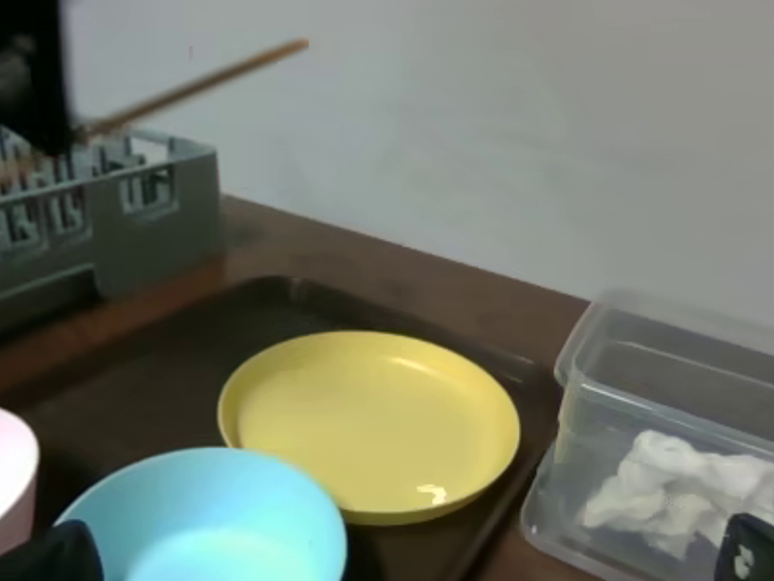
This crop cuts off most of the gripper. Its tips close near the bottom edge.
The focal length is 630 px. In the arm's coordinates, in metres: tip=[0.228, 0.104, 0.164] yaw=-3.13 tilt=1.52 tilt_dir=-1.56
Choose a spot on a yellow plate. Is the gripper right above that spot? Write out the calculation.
Yellow plate: pixel (369, 406)
Spot straight below the gripper: below the image
Error right in the image ~ -0.010 m
Error up in the image ~ 0.282 m
Image right, in the arm's axes = (cos(yaw), sin(yaw)) = (cos(-3.13), sin(-3.13)) = (-1.000, -0.012)
Image up, in the arm's axes = (-sin(yaw), cos(yaw)) = (0.012, -1.000)
Move = error right * image right + error up * image up = -0.010 * (-1.000, -0.012) + 0.282 * (0.012, -1.000) = (0.013, -0.282) m
New position = tip + move = (0.228, 0.104) + (0.013, -0.282) = (0.241, -0.178) m
Length of the move = sqrt(0.013**2 + (-0.282)**2) = 0.282 m
Lined up (within 0.02 m)? 0.282 >= 0.02, so no
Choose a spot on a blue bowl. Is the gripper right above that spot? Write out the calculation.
Blue bowl: pixel (215, 524)
Spot straight below the gripper: below the image
Error right in the image ~ -0.080 m
Error up in the image ~ 0.161 m
Image right, in the arm's axes = (cos(yaw), sin(yaw)) = (cos(-3.13), sin(-3.13)) = (-1.000, -0.012)
Image up, in the arm's axes = (-sin(yaw), cos(yaw)) = (0.012, -1.000)
Move = error right * image right + error up * image up = -0.080 * (-1.000, -0.012) + 0.161 * (0.012, -1.000) = (0.082, -0.160) m
New position = tip + move = (0.228, 0.104) + (0.082, -0.160) = (0.310, -0.056) m
Length of the move = sqrt(0.082**2 + (-0.160)**2) = 0.180 m
Lined up (within 0.02 m)? 0.180 >= 0.02, so no
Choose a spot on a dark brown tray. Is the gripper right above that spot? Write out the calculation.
Dark brown tray: pixel (120, 408)
Spot straight below the gripper: below the image
Error right in the image ~ -0.167 m
Error up in the image ~ 0.261 m
Image right, in the arm's axes = (cos(yaw), sin(yaw)) = (cos(-3.13), sin(-3.13)) = (-1.000, -0.012)
Image up, in the arm's axes = (-sin(yaw), cos(yaw)) = (0.012, -1.000)
Move = error right * image right + error up * image up = -0.167 * (-1.000, -0.012) + 0.261 * (0.012, -1.000) = (0.170, -0.259) m
New position = tip + move = (0.228, 0.104) + (0.170, -0.259) = (0.398, -0.155) m
Length of the move = sqrt(0.170**2 + (-0.259)**2) = 0.310 m
Lined up (within 0.02 m)? 0.310 >= 0.02, so no
